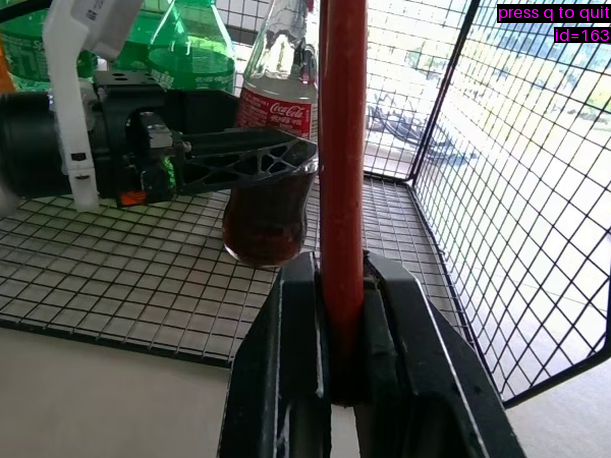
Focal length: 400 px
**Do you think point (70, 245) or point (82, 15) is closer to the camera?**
Point (82, 15).

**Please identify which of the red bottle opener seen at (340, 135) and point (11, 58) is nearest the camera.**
The red bottle opener seen at (340, 135).

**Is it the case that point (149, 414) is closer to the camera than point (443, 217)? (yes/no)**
Yes.

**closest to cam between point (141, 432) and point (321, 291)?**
Point (321, 291).

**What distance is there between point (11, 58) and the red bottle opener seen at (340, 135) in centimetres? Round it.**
Around 29 centimeters.

